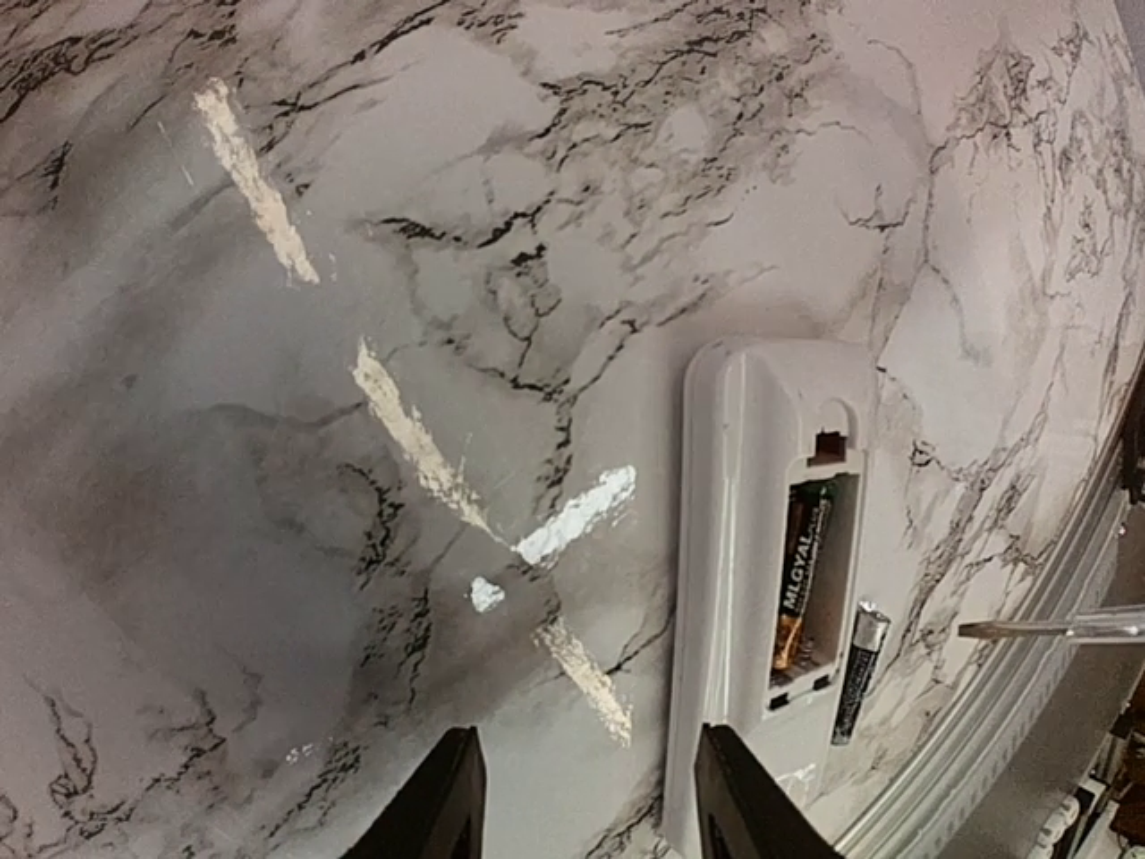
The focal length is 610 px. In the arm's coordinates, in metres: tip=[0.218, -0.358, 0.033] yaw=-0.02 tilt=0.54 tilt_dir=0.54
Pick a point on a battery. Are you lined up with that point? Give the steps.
Battery: at (872, 625)
Where the gripper would land: (533, 687)
Error right in the image ≈ 0.100 m
Error up in the image ≈ -0.010 m (as if seen from straight overhead; perspective puts the point's pixel above the landing spot)
Image right, in the arm's axes = (cos(yaw), sin(yaw)) = (cos(-0.02), sin(-0.02)) = (1.000, -0.020)
Image up, in the arm's axes = (-sin(yaw), cos(yaw)) = (0.020, 1.000)
Move = error right * image right + error up * image up = 0.100 * (1.000, -0.020) + (-0.010) * (0.020, 1.000) = (0.100, -0.012) m
Goal = tip + move = (0.218, -0.358) + (0.100, -0.012) = (0.318, -0.370) m
Distance to move = sqrt(0.100^2 + (-0.012)^2) = 0.101 m
Lined up (within 0.02 m)? 0.101 >= 0.02, so no
